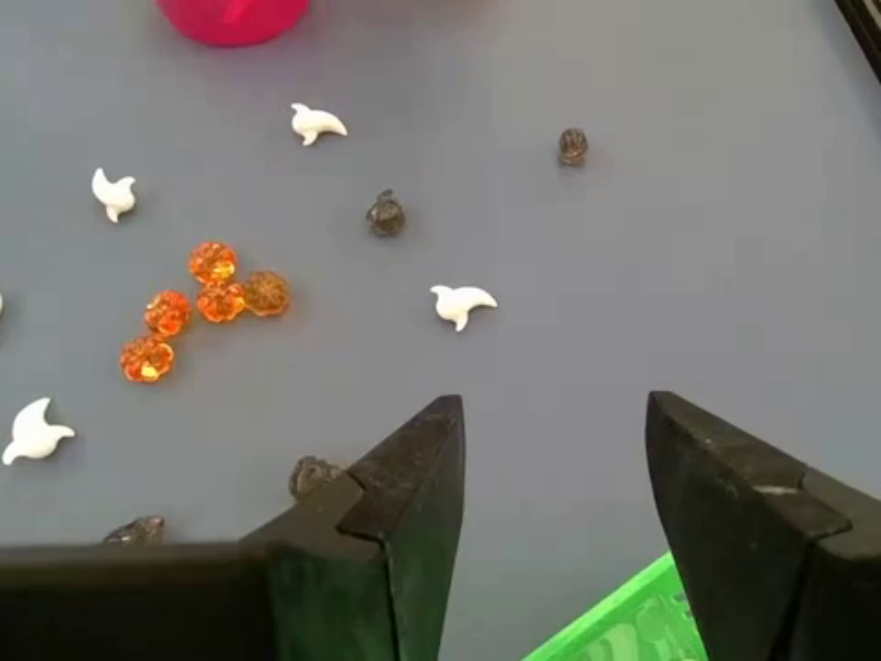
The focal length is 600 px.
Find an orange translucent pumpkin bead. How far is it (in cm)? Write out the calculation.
Position in the image: (211, 257)
Edge pixels: (189, 263), (235, 263)
Size in pixels = 235 - 189 = 46 px
True size ≈ 2.4 cm
Depth = focal length * true size / size in pixels = 600 * 2.4 / 46 = 31.3 cm
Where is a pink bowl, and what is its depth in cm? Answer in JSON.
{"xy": [235, 30], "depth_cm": 38.7}
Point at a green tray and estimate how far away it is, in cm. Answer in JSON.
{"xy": [648, 630], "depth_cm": 24.9}
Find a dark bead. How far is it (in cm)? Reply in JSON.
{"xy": [386, 213], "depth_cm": 32.9}
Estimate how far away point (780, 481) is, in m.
0.071
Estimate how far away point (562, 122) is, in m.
0.379
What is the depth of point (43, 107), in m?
0.366
